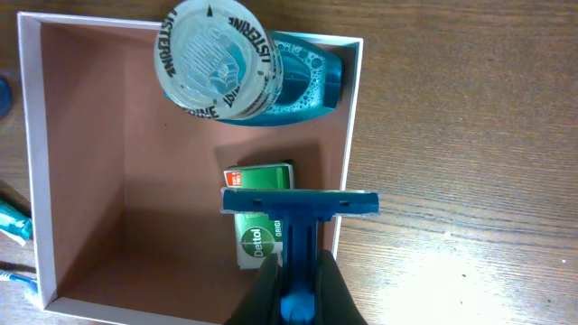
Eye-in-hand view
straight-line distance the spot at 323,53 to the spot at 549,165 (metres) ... 0.238
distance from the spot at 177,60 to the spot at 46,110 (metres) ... 0.161
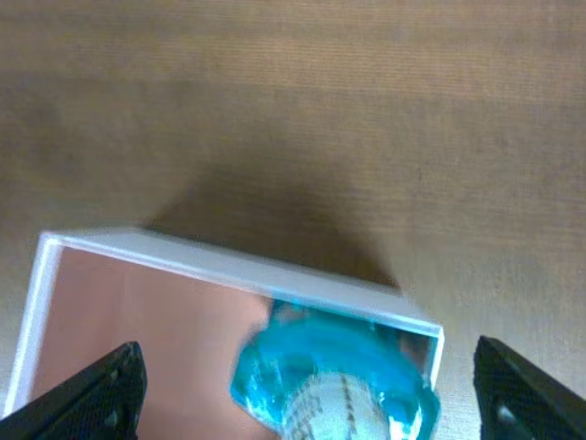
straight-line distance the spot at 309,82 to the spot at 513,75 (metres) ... 0.135
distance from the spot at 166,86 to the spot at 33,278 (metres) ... 0.170
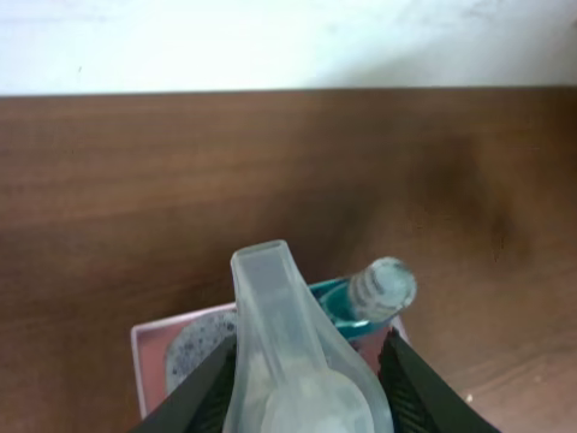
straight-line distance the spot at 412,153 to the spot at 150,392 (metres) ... 0.432
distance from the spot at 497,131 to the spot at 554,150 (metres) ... 0.120
